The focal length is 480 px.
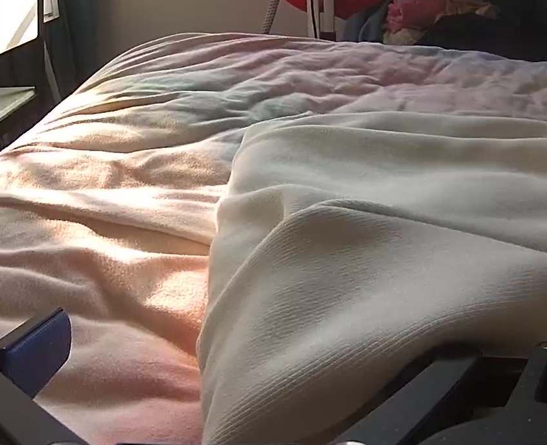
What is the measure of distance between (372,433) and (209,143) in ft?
1.216

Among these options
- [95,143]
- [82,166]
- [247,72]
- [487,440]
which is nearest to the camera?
[487,440]

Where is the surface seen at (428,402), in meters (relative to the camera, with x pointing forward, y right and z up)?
(0.080, 0.028, -0.032)

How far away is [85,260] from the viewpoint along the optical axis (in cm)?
26.0

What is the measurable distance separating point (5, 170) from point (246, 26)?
60.00 inches

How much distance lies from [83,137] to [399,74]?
1.412 feet

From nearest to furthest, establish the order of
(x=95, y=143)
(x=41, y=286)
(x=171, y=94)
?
(x=41, y=286) < (x=95, y=143) < (x=171, y=94)

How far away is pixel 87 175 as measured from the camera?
35.6 cm

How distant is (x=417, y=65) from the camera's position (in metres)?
0.667

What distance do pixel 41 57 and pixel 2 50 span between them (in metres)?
0.265

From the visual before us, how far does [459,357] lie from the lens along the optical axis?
3.79 inches

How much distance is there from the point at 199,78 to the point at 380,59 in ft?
0.896

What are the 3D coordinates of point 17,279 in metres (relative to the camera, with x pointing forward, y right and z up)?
(0.241, -0.141, -0.034)

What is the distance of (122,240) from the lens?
0.288m

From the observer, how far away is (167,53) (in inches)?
26.69

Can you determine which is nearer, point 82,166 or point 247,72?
point 82,166

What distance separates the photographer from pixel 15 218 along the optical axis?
0.963ft

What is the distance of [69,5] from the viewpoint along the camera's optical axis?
1.662 meters

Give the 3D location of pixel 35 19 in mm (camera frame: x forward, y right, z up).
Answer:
(1311, -746, 651)

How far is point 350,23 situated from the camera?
1544mm

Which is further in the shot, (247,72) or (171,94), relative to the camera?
(247,72)

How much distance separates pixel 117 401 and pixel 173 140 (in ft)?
0.983

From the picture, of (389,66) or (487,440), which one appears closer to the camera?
(487,440)
